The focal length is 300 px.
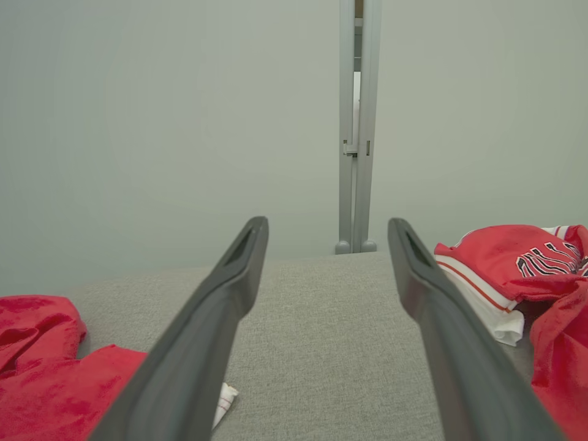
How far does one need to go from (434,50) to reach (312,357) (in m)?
0.668

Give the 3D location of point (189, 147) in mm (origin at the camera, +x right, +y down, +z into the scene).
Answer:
(-231, -163, 680)

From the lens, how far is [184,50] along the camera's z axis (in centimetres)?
60.6

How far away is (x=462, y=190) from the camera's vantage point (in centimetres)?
74.8

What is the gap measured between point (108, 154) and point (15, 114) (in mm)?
192

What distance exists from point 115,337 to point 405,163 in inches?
25.76

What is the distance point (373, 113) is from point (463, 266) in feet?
1.476

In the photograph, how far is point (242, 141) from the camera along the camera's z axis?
68.1cm

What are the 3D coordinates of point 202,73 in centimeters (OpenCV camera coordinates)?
(-18.9, -30.5, 62.4)

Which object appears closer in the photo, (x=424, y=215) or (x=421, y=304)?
(x=421, y=304)

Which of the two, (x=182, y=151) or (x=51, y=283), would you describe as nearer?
(x=182, y=151)

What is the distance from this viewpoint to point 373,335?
30.3 cm

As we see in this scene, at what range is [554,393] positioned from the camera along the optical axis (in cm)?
21.8

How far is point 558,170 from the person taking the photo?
0.739 meters

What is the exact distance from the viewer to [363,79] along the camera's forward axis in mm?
637

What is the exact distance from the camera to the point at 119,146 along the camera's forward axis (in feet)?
2.201

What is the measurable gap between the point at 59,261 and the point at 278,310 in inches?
27.39

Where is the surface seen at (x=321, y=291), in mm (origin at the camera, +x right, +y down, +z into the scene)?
(35, 90, 381)

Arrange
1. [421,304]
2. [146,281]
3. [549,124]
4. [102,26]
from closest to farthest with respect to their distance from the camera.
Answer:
1. [421,304]
2. [146,281]
3. [102,26]
4. [549,124]

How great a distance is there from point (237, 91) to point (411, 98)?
1.269 ft

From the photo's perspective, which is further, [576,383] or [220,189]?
[220,189]

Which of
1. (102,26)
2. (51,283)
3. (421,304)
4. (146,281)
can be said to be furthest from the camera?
(51,283)

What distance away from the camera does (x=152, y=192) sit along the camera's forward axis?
2.346ft
